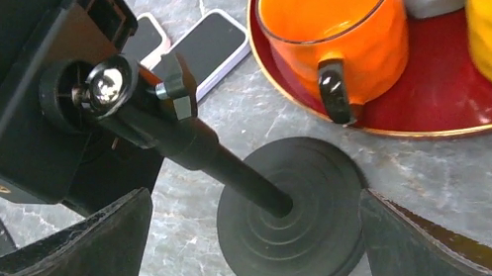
Suppose someone pokes the orange cup so it slides left in the picture; does it go toward the centre or away from the centre of the frame?
=> toward the centre
If a hook dragged the orange cup horizontally until it lined up with the picture's centre, would it move left or right?
=> left
If this image were split down the middle into two tiles, which tile would lack the part of the red tray at [441, 99], left or right?
=> left
